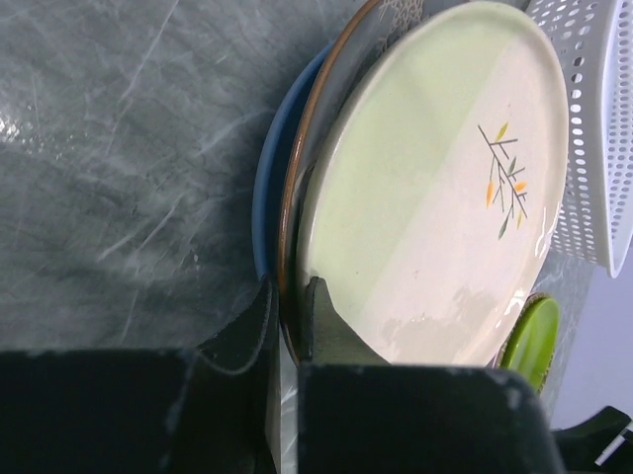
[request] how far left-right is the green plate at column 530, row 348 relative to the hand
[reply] right: 26.0 cm
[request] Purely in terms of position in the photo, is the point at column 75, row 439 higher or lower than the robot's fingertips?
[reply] lower
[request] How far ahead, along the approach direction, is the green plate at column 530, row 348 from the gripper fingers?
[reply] 11.2 cm
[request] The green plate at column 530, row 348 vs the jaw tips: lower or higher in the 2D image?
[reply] lower
